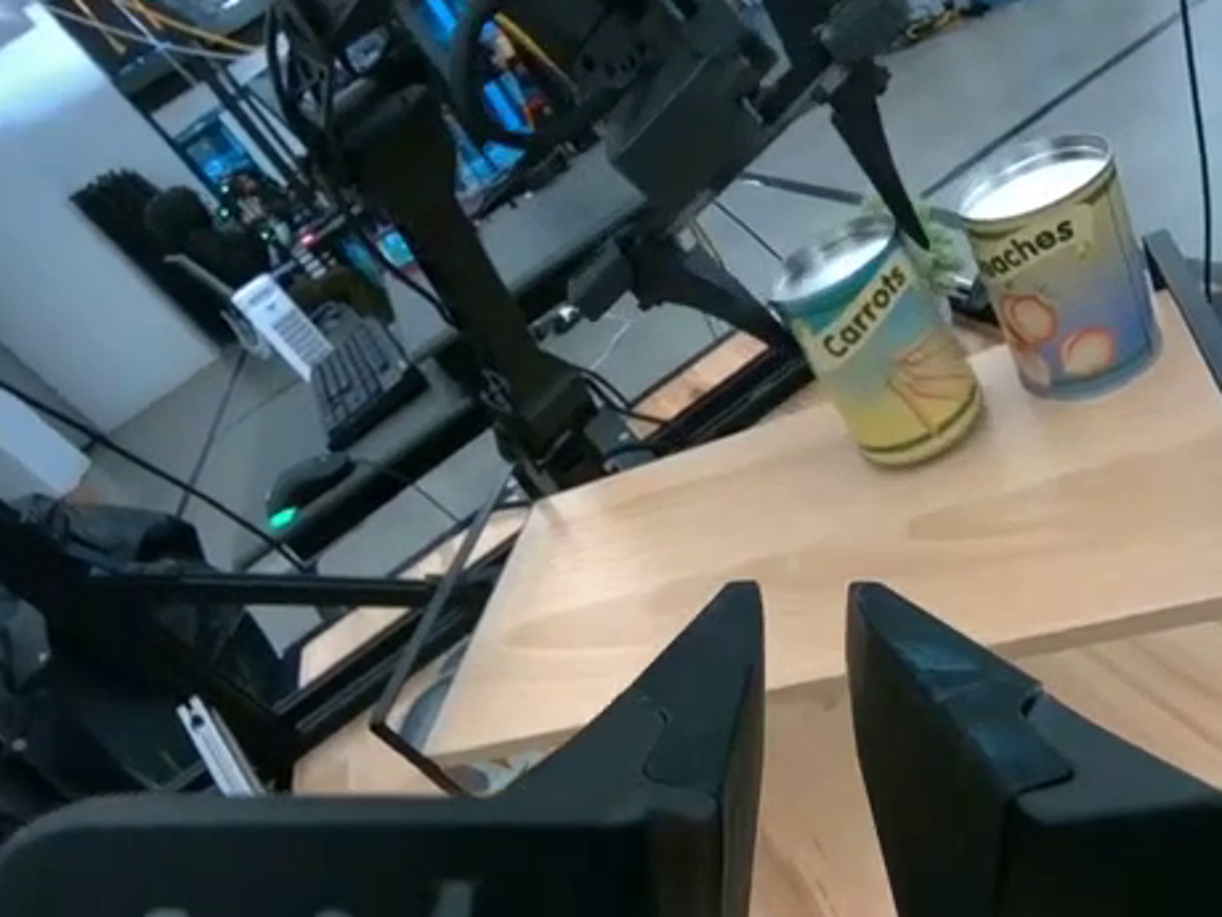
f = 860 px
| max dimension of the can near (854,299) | 115 millimetres. |
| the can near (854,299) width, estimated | 60 millimetres. |
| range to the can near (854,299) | 372 millimetres. |
